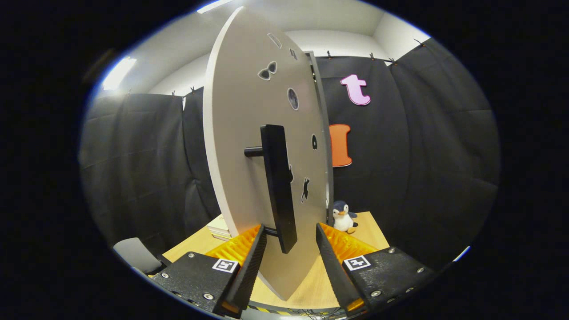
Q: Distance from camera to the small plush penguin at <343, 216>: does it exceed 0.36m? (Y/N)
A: Y
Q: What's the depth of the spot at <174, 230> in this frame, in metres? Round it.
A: 0.89m
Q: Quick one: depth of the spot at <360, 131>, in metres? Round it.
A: 0.86m
